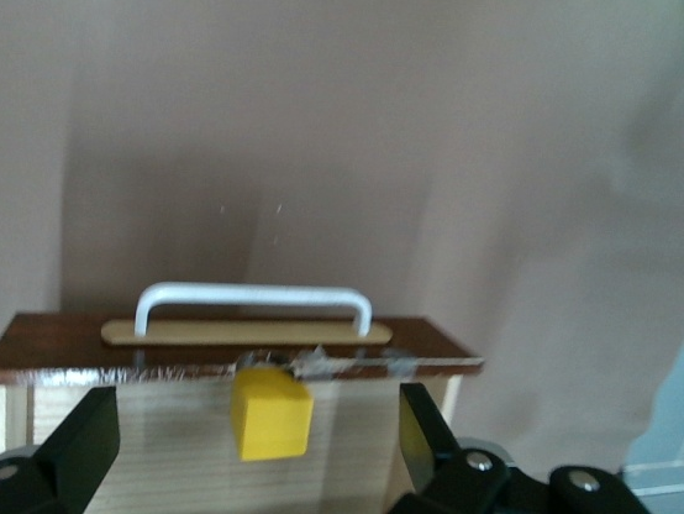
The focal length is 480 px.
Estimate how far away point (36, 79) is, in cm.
37.5
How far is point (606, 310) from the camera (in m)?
0.63
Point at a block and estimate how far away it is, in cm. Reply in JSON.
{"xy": [269, 413], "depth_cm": 31.7}
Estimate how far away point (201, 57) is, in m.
0.40
